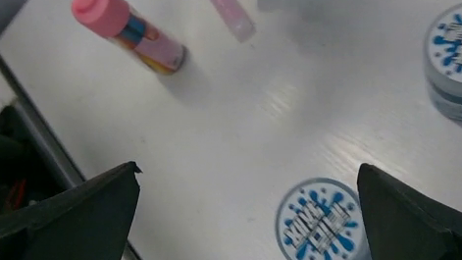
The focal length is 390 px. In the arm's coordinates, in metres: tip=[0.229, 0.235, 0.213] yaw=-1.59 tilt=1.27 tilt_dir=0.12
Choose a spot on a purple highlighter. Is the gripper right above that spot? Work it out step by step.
Purple highlighter: pixel (228, 6)
Spot straight below the gripper: (330, 215)
Gap right in the image ≈ -0.113 m
Gap up in the image ≈ 0.238 m
Image right, in the arm's axes = (cos(yaw), sin(yaw)) = (cos(-1.59), sin(-1.59)) = (-0.019, -1.000)
Image up, in the arm's axes = (-sin(yaw), cos(yaw)) = (1.000, -0.019)
Move = gap right × image right + gap up × image up = -0.113 × (-0.019, -1.000) + 0.238 × (1.000, -0.019) = (0.240, 0.108) m
New position = tip + move = (0.229, 0.235) + (0.240, 0.108) = (0.469, 0.343) m
Distance to move = √(0.240² + 0.108²) = 0.263 m
Lined up (within 0.02 m)? 0.263 ≥ 0.02, so no
